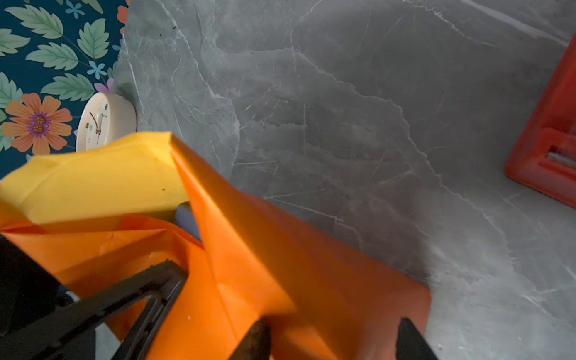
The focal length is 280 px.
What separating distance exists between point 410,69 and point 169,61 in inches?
15.35

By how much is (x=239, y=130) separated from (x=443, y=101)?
0.228 meters

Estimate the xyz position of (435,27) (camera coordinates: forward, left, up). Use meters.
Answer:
(0.210, -0.120, 0.116)

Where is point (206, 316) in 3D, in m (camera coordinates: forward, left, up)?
(0.138, 0.037, -0.060)

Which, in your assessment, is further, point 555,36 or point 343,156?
point 343,156

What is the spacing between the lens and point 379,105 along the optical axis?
9.18 inches

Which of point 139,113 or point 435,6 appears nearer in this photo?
point 435,6

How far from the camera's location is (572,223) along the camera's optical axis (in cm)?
14.6

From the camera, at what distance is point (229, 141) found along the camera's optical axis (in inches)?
13.90

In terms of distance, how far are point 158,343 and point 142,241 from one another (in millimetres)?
48

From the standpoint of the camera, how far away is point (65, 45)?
0.604 metres

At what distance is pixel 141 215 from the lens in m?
0.157

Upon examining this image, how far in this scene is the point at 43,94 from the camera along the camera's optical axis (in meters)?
0.597

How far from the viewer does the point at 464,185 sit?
185mm

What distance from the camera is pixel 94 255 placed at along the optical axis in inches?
6.00

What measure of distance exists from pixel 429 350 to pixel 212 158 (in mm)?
333

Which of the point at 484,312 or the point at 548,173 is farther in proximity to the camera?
the point at 484,312

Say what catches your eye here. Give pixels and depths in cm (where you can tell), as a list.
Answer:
- cream clock [102, 122]: 51.9 cm
- gift box [186, 214]
